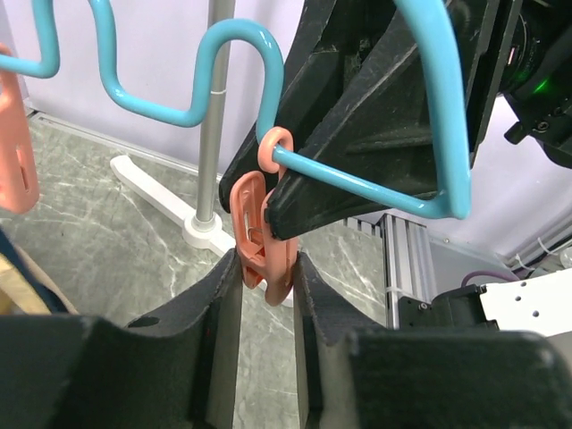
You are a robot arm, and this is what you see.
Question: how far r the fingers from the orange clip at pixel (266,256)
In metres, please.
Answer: 0.024

